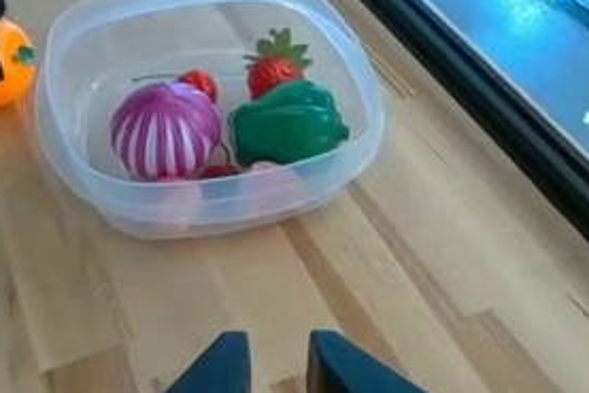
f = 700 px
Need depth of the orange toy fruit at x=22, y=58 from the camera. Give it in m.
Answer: approx. 0.398 metres
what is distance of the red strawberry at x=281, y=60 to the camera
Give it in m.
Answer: approx. 0.382 metres
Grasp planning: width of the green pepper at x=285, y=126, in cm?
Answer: approx. 5.5 centimetres
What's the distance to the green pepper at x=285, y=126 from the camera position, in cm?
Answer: approx. 34.6 centimetres
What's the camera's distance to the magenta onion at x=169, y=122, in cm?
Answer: approx. 34.7 centimetres
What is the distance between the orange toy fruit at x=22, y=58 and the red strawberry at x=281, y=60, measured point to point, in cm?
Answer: approx. 14.9 centimetres
